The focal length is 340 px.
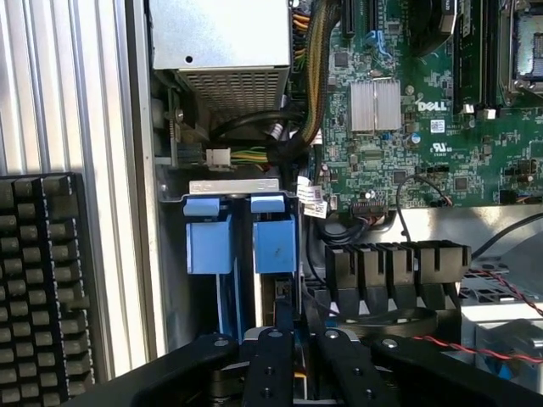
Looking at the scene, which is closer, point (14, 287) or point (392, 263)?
point (392, 263)

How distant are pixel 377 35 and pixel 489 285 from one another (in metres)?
0.229

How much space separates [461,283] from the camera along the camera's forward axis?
276mm

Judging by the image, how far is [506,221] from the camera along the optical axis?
1.071 feet

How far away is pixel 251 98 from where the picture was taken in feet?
0.689

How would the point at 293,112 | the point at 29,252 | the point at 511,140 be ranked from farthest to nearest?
the point at 511,140
the point at 29,252
the point at 293,112

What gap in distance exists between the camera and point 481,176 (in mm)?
310

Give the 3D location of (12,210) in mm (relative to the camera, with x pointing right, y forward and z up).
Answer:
(-226, 288, -3)

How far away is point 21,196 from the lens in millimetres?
285

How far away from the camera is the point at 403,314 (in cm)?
19.8

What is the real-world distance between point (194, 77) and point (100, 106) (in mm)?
201

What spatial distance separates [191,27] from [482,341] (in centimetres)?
26.4

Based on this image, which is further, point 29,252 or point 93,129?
point 93,129

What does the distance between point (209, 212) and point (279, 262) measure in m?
0.043

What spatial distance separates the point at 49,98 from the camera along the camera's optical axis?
1.031 ft

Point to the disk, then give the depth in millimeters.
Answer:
(274,246), 170 millimeters

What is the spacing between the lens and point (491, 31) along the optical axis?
29.0 cm

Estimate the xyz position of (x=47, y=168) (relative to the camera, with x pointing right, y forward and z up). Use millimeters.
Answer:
(-215, 319, 38)
